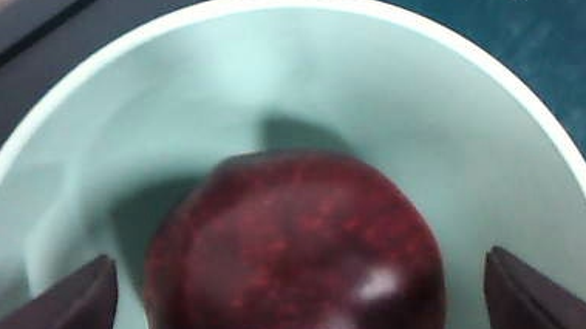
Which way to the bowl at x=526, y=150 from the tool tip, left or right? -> My answer: right.
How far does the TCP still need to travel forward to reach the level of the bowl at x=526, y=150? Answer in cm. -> Still 2.5 centimetres.
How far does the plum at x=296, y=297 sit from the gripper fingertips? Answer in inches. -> Looks like 0.2 inches.
